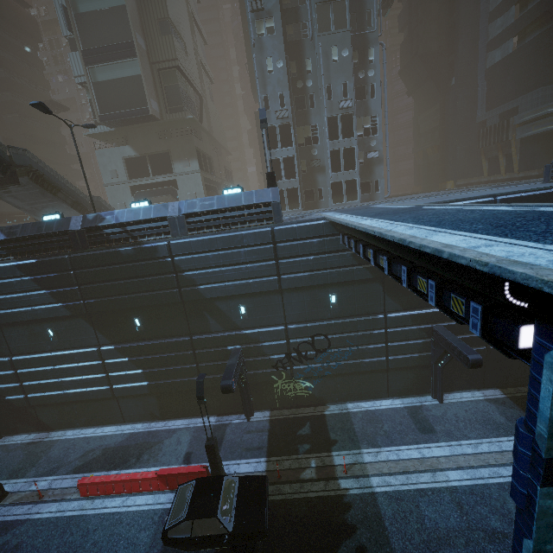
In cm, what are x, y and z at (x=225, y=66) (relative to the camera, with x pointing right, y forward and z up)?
(-1471, 7912, 5996)

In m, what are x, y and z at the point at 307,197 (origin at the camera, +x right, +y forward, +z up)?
(3.33, 30.02, 8.58)

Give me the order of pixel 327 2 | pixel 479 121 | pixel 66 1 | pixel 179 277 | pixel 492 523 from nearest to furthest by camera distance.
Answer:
1. pixel 492 523
2. pixel 179 277
3. pixel 327 2
4. pixel 66 1
5. pixel 479 121

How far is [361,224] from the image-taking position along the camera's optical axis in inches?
351

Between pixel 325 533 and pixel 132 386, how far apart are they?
45.1ft

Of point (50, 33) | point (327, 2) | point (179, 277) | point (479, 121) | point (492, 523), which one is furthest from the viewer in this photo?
point (50, 33)

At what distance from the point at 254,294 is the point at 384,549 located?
1234 centimetres

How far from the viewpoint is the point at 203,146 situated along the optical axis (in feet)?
119

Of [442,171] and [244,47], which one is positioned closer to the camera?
[442,171]

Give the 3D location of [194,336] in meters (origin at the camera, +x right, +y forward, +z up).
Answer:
(-5.09, 17.25, -3.75)

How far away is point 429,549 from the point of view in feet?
33.9

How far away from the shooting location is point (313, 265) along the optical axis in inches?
623

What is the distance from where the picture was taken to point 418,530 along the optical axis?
431 inches

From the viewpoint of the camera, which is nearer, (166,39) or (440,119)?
(166,39)

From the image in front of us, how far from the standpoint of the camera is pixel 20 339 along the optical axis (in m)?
17.7

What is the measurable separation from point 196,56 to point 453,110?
35.4m

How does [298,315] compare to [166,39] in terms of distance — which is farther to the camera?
[166,39]

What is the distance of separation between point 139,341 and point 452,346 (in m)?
18.2

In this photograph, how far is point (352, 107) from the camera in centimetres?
2628

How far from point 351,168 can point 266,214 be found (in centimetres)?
1634

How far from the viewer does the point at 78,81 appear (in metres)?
31.2

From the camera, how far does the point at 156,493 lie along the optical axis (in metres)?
13.9

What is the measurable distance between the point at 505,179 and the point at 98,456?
46.0 m
